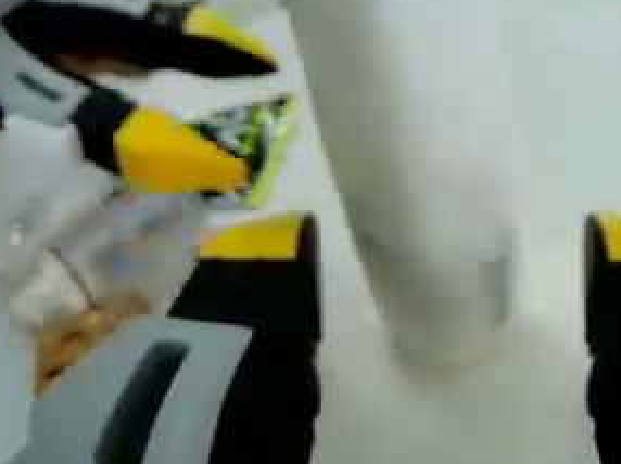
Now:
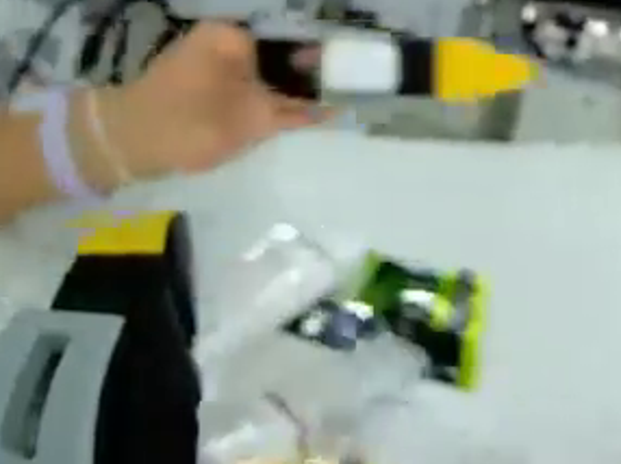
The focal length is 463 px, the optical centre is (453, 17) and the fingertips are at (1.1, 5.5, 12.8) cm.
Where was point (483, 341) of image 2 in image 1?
[291, 145]
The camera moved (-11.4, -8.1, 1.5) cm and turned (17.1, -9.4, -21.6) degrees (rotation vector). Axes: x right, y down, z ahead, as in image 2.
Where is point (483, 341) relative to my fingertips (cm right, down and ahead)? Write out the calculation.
Same point in image 1: (291, 145)
Lens distortion: too large to triangulate
Depth by eye ≈ 23.7 cm
Right of the camera ≈ 1.9 cm
Down from the camera ≈ 20.3 cm
From the fingertips = (right, down, depth) - fingertips = (1.9, 20.3, 23.7) - (1.1, 5.5, 12.8) = (0.8, 14.8, 10.9) cm
Between the fingers? no
